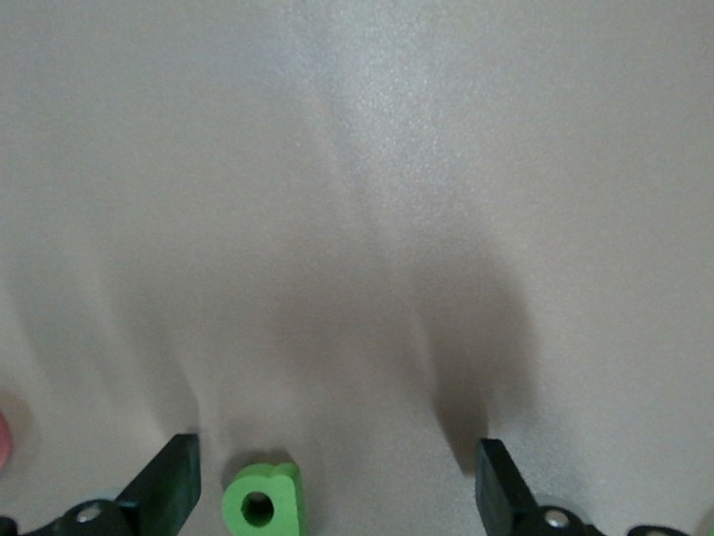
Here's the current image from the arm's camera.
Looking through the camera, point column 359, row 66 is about 6 in away.
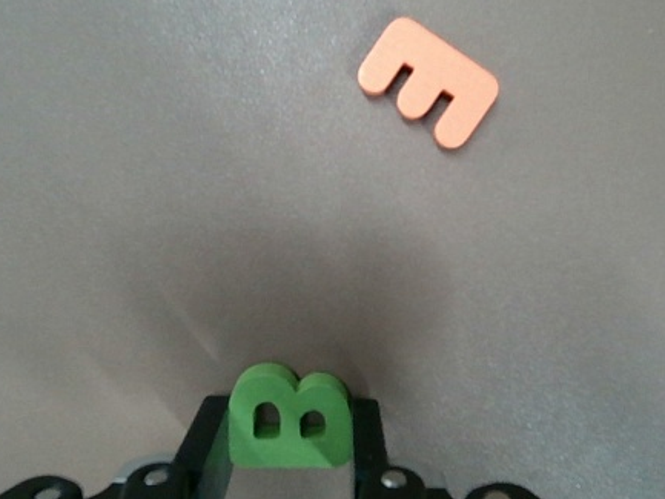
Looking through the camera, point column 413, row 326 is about 6 in away.
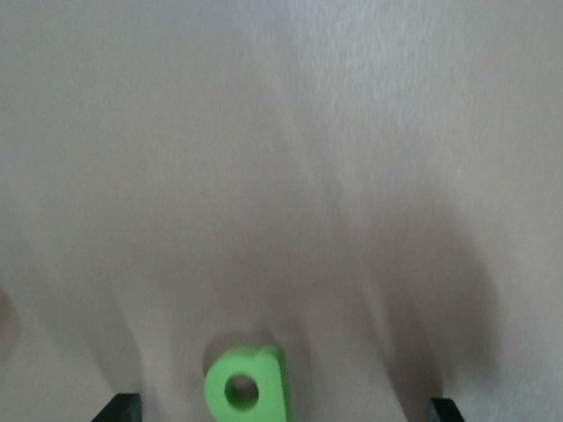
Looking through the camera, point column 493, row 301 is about 5 in away.
